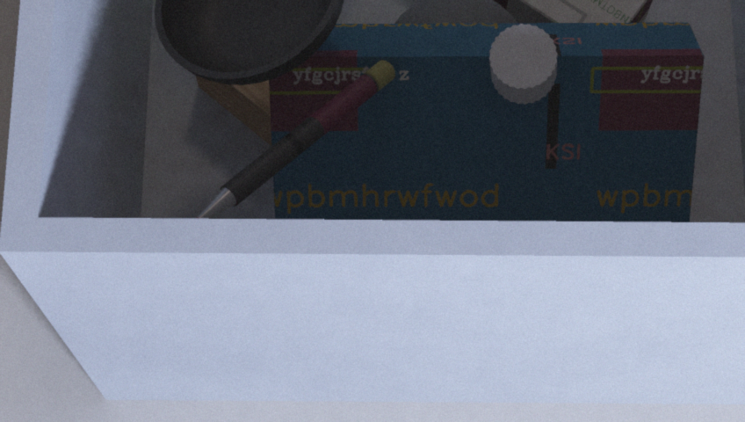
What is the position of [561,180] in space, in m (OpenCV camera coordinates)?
(0.079, -0.013, 0.665)

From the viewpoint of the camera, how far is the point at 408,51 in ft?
2.119

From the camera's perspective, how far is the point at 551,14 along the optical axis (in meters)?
0.723

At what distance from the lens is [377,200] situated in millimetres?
671

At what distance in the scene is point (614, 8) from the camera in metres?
0.724

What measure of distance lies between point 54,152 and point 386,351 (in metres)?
0.160

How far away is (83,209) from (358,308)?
0.109 m

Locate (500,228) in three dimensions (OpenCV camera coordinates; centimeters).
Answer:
(4.0, 0.5, 50.0)

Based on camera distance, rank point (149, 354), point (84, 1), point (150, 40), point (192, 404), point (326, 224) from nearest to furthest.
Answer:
point (326, 224) → point (84, 1) → point (149, 354) → point (192, 404) → point (150, 40)

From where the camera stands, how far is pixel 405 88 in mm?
647

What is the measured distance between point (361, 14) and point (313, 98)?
124mm

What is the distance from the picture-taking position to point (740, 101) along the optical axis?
0.745 metres

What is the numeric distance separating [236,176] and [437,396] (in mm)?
157

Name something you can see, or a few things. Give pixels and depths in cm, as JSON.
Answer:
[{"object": "pen", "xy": [300, 139], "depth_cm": 61.0}]

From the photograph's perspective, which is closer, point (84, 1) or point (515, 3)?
point (84, 1)

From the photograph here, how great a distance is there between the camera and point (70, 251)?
0.497m

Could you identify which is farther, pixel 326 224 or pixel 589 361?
pixel 589 361

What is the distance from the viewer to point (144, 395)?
2.281 ft
